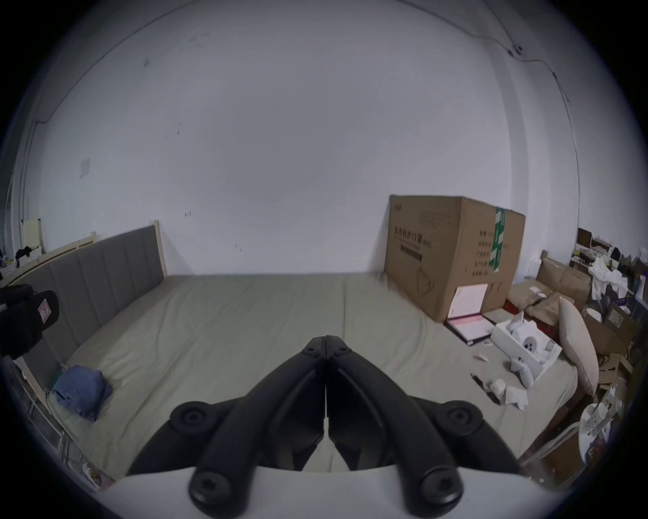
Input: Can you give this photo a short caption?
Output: Robot gripper facing a cluttered bed
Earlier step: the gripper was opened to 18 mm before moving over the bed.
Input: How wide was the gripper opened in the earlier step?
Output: It was opened to 18 mm.
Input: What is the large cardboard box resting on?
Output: It is resting on the bed.
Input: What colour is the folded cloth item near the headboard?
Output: The folded cloth item is dark blue.
Input: Please compare the point at pixel x=469, y=321 and the spot at pixel x=270, y=274 and say which is nearer to the camera. Reply in plain English.
Output: The nearer to the camera, of the point at pixel x=469, y=321 and the spot at pixel x=270, y=274, is the point at pixel x=469, y=321.
